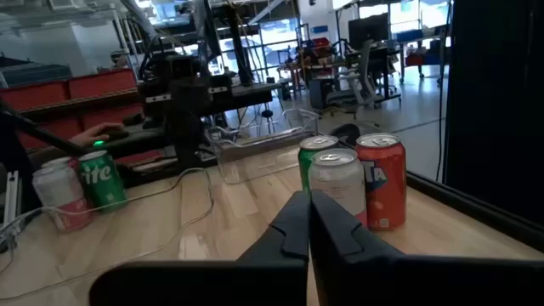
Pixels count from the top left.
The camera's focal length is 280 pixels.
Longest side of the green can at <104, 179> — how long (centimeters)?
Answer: 12.3 cm
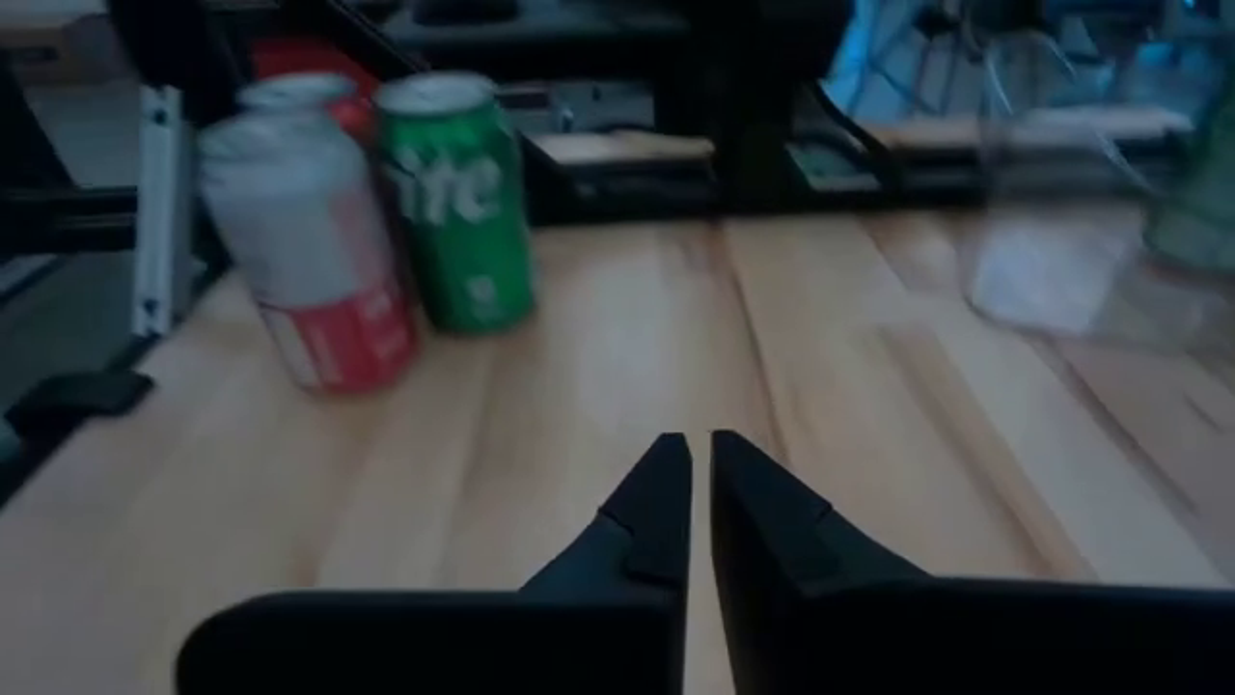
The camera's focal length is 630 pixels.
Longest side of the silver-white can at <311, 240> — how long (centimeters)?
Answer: 15.7 cm
